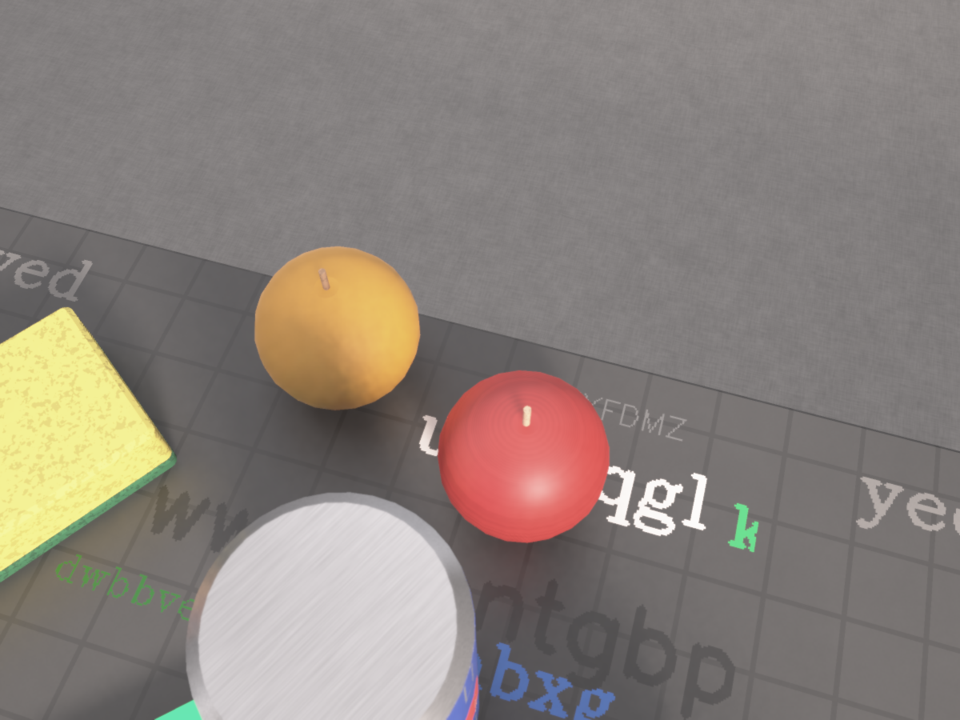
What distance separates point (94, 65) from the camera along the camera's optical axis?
5.033 ft

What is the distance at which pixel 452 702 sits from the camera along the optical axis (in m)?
0.199

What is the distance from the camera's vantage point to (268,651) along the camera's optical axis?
201 mm

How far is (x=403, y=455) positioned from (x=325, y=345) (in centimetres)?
6.1

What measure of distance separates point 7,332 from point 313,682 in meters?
0.260

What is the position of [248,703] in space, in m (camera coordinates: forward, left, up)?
(0.196, 0.050, -0.074)

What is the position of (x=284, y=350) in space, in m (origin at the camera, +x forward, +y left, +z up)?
(0.323, 0.070, 0.003)

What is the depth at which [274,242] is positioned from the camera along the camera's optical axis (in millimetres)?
1356

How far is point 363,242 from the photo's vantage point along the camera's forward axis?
1.354m

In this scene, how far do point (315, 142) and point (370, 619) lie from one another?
133.0cm

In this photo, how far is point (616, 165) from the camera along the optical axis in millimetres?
1422

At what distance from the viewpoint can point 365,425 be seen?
1.183ft

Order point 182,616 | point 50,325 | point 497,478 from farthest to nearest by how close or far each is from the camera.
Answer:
point 50,325 > point 182,616 > point 497,478

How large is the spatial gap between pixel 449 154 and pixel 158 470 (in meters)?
1.151

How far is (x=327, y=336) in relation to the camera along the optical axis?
31.8cm

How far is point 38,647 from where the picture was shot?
0.320 m

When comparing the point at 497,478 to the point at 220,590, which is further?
the point at 497,478

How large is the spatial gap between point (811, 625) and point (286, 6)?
1536 mm

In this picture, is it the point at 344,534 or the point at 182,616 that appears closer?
the point at 344,534

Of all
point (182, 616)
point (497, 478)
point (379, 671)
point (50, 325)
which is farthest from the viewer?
point (50, 325)

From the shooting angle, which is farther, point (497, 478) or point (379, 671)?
point (497, 478)

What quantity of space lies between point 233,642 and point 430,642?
44 mm

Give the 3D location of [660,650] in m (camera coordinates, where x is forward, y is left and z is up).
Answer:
(0.318, -0.064, -0.102)
